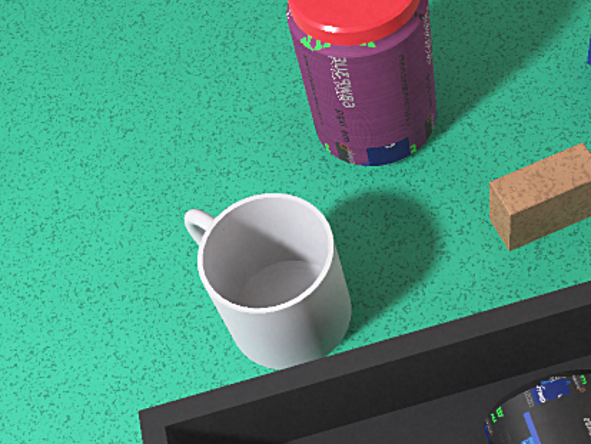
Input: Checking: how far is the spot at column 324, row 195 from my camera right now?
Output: Approximately 0.673 m.
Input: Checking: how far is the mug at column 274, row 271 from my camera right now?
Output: Approximately 0.642 m.
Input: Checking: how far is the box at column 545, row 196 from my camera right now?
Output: Approximately 0.586 m.
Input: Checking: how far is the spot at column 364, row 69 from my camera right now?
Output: Approximately 0.587 m.
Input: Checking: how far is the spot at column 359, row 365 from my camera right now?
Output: Approximately 0.515 m.
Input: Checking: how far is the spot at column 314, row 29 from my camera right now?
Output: Approximately 0.575 m.
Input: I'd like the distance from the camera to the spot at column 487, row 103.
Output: Roughly 0.690 m.
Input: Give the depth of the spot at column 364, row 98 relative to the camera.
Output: I'd say 0.609 m.
